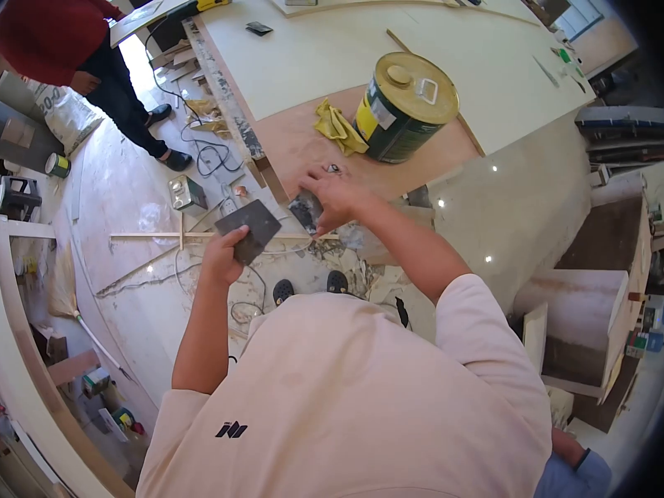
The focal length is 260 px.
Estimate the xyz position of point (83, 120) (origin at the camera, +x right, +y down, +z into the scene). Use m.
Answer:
(-1.851, -1.010, 1.044)

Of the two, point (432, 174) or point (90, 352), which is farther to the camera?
point (90, 352)

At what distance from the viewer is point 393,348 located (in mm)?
287

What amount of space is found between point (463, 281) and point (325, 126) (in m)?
0.430

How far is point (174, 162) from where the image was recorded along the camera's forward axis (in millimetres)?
1207

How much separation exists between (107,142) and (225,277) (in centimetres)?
176.8

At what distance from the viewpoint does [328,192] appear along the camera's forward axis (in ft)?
1.442

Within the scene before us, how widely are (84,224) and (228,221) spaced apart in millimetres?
1625

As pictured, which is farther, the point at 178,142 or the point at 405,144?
the point at 178,142

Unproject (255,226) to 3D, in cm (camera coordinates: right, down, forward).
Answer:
(-14.1, -4.2, 46.2)

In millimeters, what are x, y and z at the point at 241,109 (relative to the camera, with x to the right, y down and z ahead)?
(-213, -344, 529)

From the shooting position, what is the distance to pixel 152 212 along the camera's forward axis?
117.4 cm

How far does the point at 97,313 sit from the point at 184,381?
163.4 centimetres

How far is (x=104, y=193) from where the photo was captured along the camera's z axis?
1149mm

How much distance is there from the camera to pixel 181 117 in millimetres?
1262

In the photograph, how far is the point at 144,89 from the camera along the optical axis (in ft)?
4.120

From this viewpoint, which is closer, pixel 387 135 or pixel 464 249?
pixel 387 135

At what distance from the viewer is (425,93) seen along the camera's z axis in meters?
0.363

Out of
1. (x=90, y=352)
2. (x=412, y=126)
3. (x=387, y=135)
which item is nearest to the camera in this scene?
(x=412, y=126)

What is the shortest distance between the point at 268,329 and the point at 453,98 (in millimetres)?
503

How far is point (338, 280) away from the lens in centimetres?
129.6

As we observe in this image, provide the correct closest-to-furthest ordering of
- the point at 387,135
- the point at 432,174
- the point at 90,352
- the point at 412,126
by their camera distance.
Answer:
the point at 412,126 → the point at 387,135 → the point at 432,174 → the point at 90,352

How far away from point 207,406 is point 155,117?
67.23 inches
